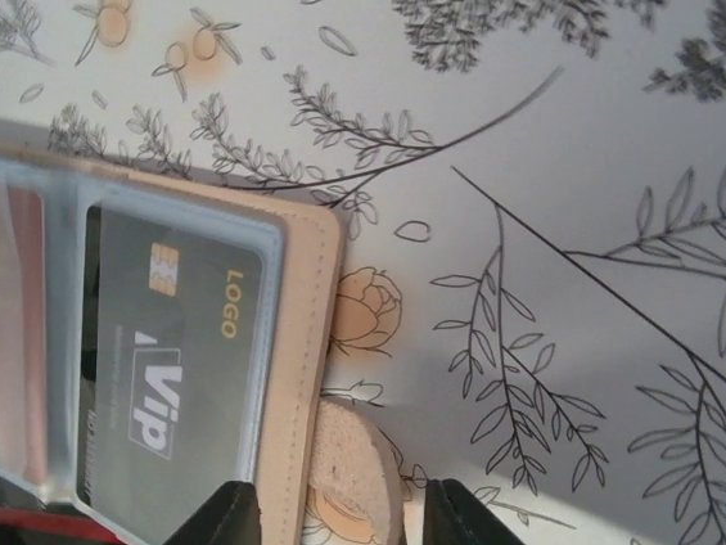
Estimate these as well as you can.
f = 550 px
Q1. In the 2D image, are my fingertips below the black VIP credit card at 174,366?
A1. Yep

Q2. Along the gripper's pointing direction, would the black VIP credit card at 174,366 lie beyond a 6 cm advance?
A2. Nope

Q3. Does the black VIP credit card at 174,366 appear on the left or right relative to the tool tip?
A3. left

